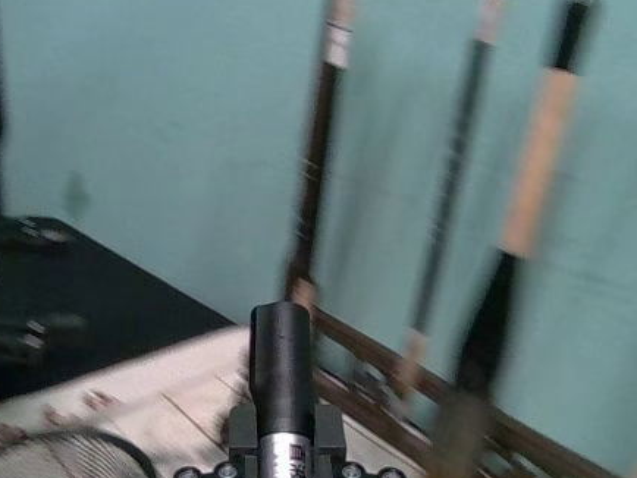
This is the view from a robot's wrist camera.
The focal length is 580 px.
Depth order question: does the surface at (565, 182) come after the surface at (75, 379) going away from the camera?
no

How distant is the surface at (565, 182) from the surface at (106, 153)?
519 millimeters

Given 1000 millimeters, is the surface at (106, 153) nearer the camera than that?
yes

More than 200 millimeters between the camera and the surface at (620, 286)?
yes

